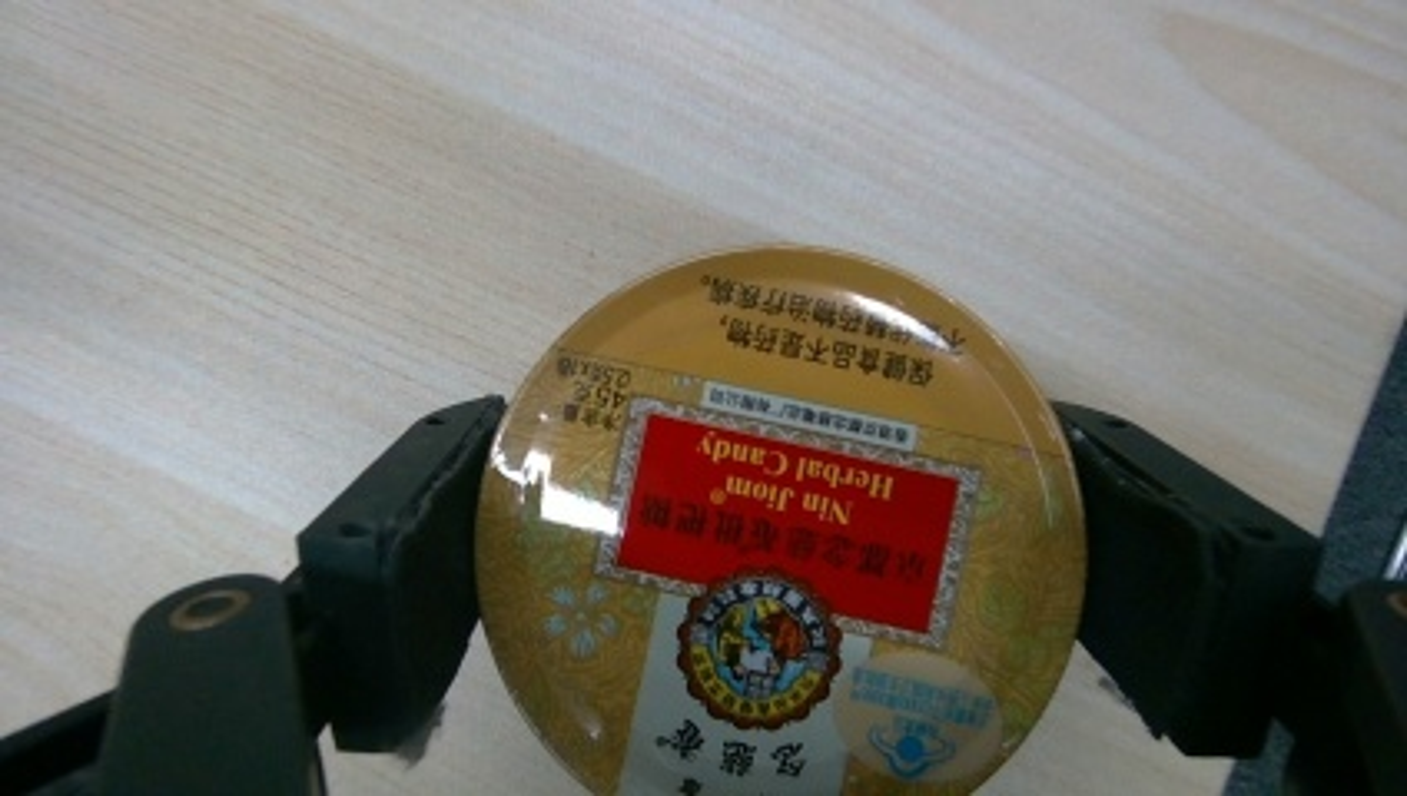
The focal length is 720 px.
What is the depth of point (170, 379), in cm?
10.7
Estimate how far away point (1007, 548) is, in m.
0.068
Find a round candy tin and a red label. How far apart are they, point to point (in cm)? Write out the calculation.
Round candy tin: at (778, 555), depth ≈ 6.7 cm
Red label: at (748, 502), depth ≈ 6.7 cm
Offset across the image ≈ 0.6 cm
Depth offset = 6.7 − 6.7 = 0.0 cm
Total distance = √(offset across the image² + depth offset²) = √(0.6² + 0.0²) = 0.6 cm
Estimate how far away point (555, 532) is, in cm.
6.8
